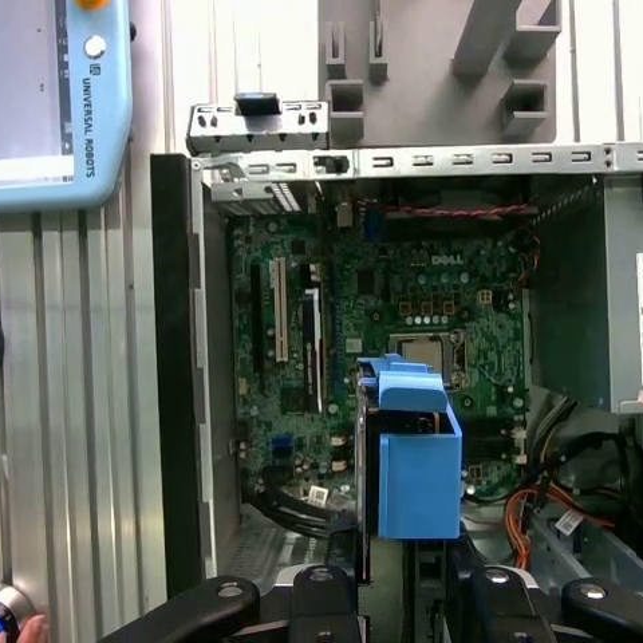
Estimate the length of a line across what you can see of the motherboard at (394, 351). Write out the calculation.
Actual size ≈ 24.2 cm
Endpoints: (236, 358), (524, 346)
Size in the image = √((524 - 236)² + (358 - 346)²) = 288 px
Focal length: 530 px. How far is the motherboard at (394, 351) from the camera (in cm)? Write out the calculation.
Distance from the camera = focal length · actual size / size in the image = 530 · 24.2 / 288 = 44.5 cm
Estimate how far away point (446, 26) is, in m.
0.456
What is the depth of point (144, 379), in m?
0.462
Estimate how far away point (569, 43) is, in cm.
46.7
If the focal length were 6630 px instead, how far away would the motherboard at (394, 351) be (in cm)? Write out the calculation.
Distance from the camera = focal length · actual size / size in the image = 6630 · 24.2 / 288 = 557.1 cm
